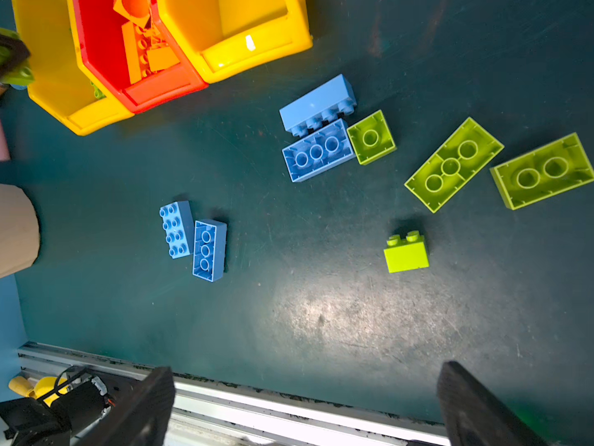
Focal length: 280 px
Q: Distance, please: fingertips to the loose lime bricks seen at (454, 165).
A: 19.7 cm.
